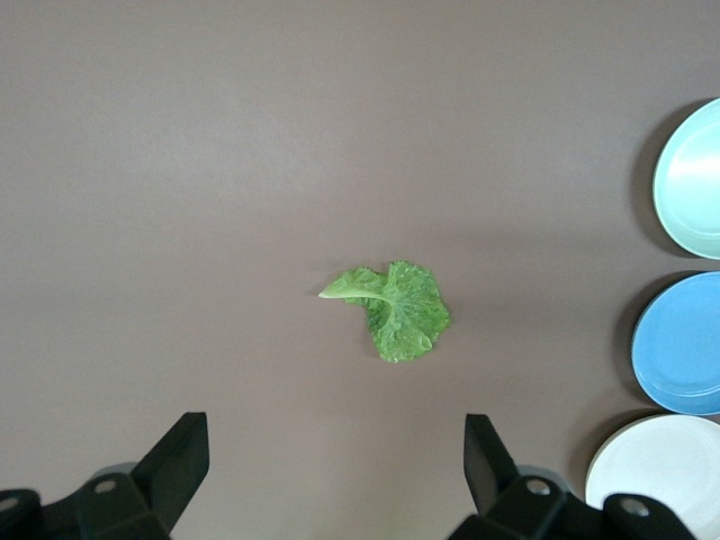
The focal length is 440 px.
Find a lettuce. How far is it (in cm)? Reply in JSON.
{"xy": [408, 315], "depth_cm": 57.5}
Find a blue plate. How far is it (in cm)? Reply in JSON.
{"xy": [676, 340], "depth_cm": 58.5}
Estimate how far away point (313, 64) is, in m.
0.53
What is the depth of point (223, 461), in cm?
64.1
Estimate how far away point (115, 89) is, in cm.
54.0
